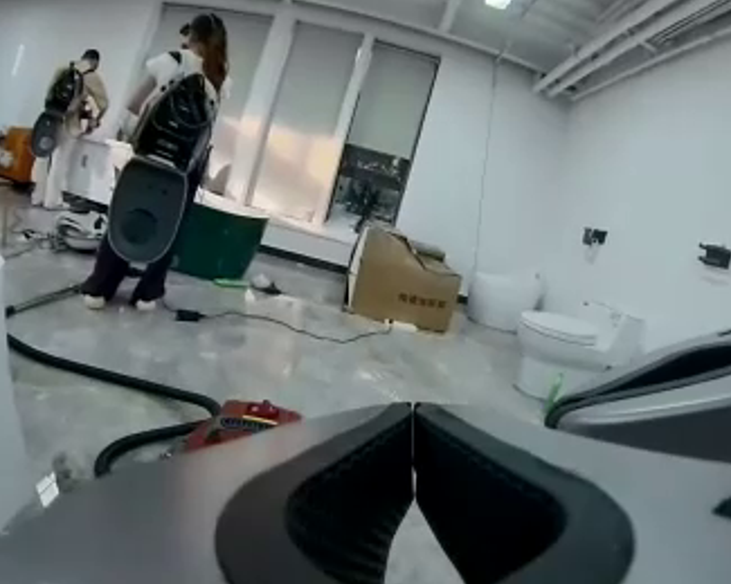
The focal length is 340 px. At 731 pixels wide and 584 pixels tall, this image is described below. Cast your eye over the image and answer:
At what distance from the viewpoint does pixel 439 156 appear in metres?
3.312

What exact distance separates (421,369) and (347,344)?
1.473ft

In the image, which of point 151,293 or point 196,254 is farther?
point 196,254

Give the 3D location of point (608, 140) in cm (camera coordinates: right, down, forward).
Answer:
(212.7, -130.1, 233.1)

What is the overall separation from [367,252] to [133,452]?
6.015ft

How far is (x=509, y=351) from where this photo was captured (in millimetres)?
2466

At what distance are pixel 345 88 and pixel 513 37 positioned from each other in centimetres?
188.9

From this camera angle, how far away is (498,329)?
2959mm

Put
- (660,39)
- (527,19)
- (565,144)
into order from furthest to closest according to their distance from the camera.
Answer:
(565,144)
(527,19)
(660,39)

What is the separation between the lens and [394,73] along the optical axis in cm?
318.6

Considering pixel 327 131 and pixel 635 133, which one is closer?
pixel 635 133

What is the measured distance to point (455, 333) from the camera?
8.619 ft

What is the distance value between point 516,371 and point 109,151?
408.5 centimetres

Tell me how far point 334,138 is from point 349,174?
42.6 centimetres

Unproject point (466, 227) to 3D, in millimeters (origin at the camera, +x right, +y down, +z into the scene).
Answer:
(1075, -676, 3453)

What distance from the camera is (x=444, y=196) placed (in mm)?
3403

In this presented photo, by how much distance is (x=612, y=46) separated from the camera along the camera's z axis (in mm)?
1856

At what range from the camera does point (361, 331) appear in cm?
223.6

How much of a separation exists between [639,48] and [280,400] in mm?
3573

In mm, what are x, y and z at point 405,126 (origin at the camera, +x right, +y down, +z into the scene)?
(406, -1763, 3323)

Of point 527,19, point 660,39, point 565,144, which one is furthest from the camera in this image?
point 565,144

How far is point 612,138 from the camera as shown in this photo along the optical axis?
227.4 centimetres
